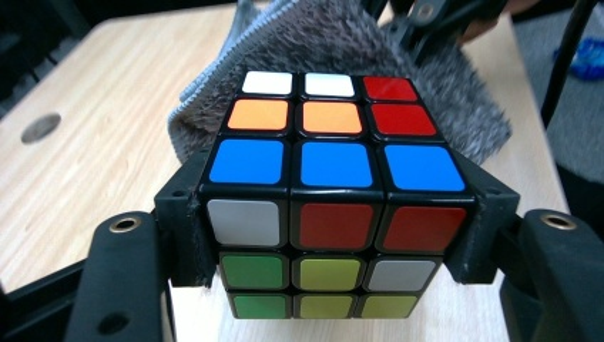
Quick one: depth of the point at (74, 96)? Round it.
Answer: That's 40 centimetres.
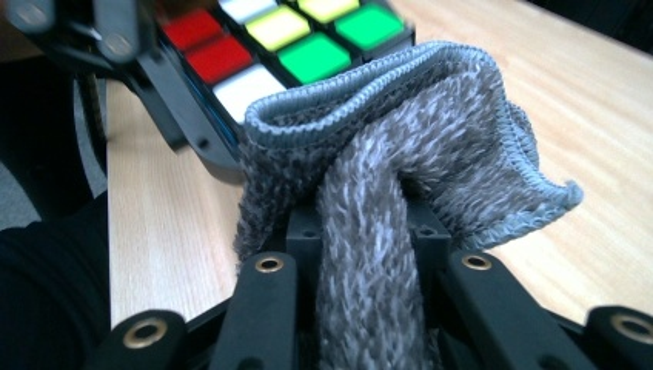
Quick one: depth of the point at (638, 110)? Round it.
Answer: That's 33 centimetres.
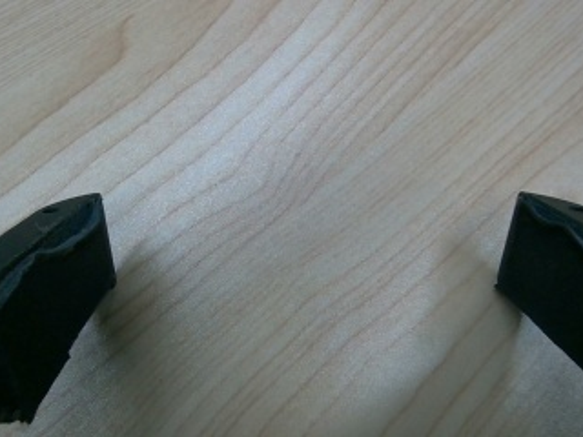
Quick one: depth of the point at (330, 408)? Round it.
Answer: That's 9 centimetres.
